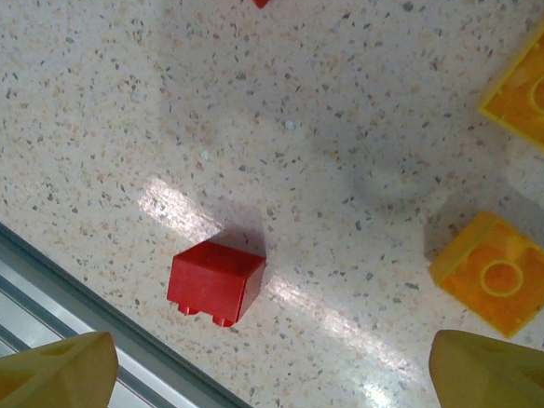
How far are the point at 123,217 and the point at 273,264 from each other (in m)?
0.080

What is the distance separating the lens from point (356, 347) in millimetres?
161

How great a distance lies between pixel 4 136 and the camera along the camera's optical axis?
194 millimetres

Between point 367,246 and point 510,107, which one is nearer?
point 510,107

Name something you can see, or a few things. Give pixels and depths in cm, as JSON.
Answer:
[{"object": "red brick", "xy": [215, 280], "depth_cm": 14.0}]

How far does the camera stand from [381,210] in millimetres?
152

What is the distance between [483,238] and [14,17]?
9.26 inches

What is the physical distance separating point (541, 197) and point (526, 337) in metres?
0.056

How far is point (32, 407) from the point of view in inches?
2.39

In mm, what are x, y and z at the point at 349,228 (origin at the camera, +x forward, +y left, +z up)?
(156, -33, -11)

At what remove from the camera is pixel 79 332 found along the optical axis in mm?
198

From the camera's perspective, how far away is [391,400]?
161 millimetres

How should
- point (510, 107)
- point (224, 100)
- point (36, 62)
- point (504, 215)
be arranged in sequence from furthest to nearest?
point (36, 62) > point (224, 100) > point (504, 215) > point (510, 107)

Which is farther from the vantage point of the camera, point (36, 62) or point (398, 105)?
point (36, 62)

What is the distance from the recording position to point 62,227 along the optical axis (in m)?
0.192

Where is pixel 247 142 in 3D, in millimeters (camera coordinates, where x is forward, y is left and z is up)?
(162, 11, 27)

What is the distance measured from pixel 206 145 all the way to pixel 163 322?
0.093m

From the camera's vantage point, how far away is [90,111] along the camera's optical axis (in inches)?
7.05
